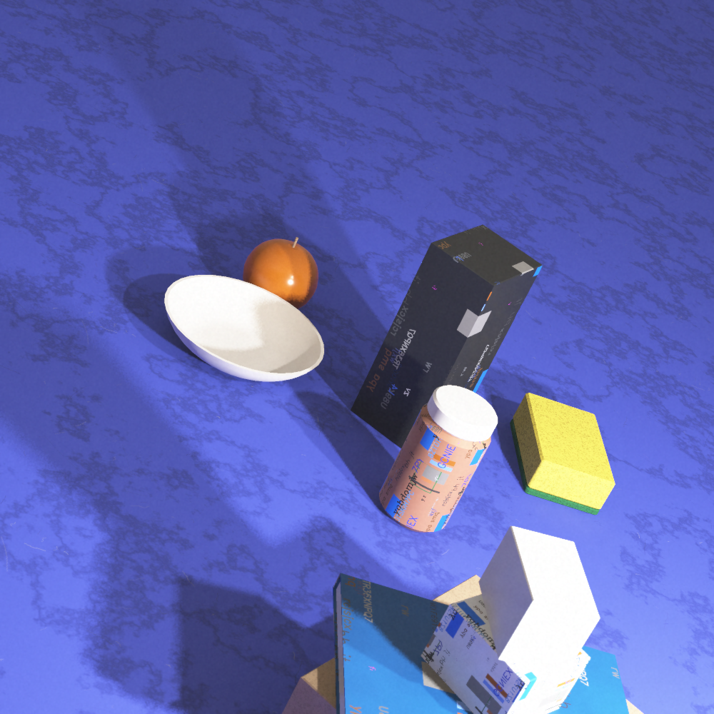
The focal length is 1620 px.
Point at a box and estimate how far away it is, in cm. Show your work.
Position in the image: (537, 600)
Edges: (522, 664), (555, 537)
Span in pixels = sqrt((555 - 522)^2 + (664 - 537)^2) = 131 px
True span: about 8.4 cm
Depth = focal length * true span / span in pixels = 1620 * 8.4 / 131 = 103.9 cm
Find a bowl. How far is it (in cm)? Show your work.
Position in the image: (243, 328)
Edges: (165, 297), (320, 362)
Span in pixels = sqrt((320 - 165)^2 + (362 - 297)^2) = 168 px
True span: about 14.5 cm
Depth = focal length * true span / span in pixels = 1620 * 14.5 / 168 = 139.8 cm
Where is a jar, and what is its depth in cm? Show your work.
Position in the image: (438, 459)
Edges: (404, 527), (473, 392)
Span in pixels = sqrt((473 - 404)^2 + (527 - 392)^2) = 152 px
True span: about 12.1 cm
Depth = focal length * true span / span in pixels = 1620 * 12.1 / 152 = 129.0 cm
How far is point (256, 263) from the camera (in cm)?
147.3
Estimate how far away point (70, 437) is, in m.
1.224
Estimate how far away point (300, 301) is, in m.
1.483
